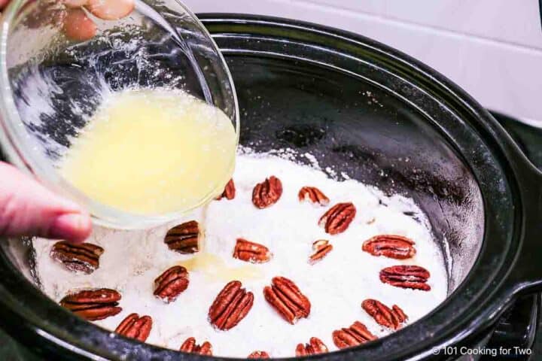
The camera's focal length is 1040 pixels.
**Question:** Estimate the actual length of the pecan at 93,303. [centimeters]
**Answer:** The true length of the pecan at 93,303, not its pixel size, is 3.1 centimeters.

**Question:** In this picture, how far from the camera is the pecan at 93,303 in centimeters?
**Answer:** From where the picture was taken, the pecan at 93,303 is about 56.4 centimeters away.

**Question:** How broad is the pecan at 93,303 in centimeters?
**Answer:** The span of the pecan at 93,303 from edge to edge is 1.7 centimeters.

